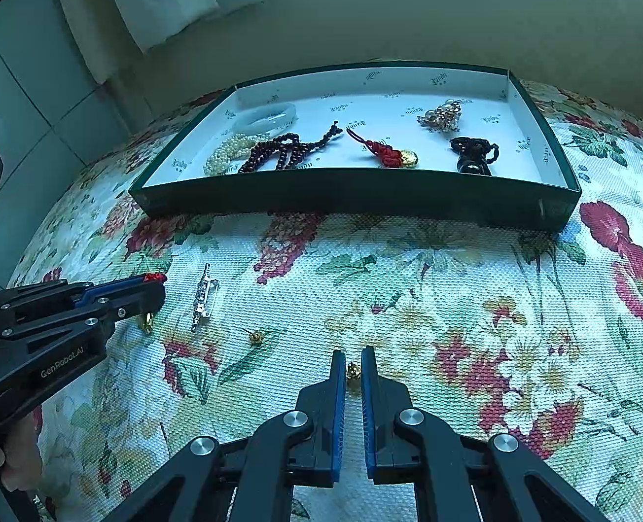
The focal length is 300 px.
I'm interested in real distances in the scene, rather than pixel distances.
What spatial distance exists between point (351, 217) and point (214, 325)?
0.103m

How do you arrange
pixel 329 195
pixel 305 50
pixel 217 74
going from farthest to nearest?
1. pixel 217 74
2. pixel 305 50
3. pixel 329 195

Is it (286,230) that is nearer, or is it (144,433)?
(144,433)

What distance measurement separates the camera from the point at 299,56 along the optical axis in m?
0.479

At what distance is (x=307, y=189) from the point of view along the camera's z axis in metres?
0.175

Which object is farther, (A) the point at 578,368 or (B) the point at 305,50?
(B) the point at 305,50

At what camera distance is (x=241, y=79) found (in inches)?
21.04

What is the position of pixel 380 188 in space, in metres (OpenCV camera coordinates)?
(0.031, -0.040, 0.160)

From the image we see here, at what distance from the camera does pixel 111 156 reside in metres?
0.474

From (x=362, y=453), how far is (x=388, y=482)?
0.051 m

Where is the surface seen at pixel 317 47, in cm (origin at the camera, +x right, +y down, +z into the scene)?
(-1.9, -39.6, 45.8)

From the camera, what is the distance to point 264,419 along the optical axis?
122 millimetres

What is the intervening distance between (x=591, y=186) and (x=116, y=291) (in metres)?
0.332

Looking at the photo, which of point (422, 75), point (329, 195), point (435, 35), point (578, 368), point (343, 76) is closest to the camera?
point (578, 368)

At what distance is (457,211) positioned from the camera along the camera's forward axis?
6.16 inches

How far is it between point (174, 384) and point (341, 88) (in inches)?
12.87

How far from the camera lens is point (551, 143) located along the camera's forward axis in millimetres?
150

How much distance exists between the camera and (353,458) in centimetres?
10.4

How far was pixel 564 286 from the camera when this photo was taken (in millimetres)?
122

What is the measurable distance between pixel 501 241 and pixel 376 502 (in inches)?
5.78

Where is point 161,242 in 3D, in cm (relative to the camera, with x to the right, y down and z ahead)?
(-13.0, -1.7, 22.2)

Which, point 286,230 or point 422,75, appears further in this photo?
point 422,75

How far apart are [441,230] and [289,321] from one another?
97 mm
